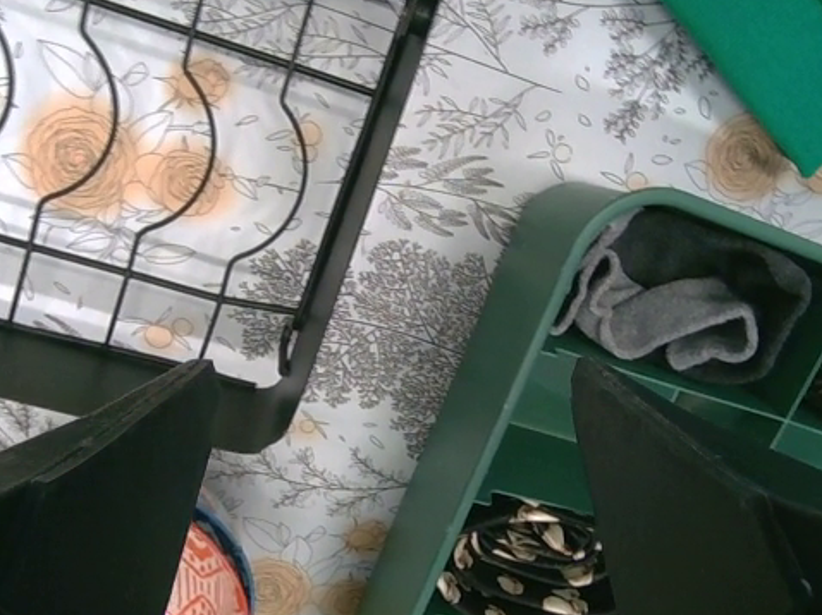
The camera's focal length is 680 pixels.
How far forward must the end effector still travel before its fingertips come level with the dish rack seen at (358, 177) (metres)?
About 0.119 metres, forward only.
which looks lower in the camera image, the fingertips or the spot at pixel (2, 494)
In the camera image, the spot at pixel (2, 494) appears lower than the fingertips.
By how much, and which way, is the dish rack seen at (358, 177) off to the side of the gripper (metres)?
Should be 0.015 metres to the left.
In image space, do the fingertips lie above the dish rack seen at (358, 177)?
No.
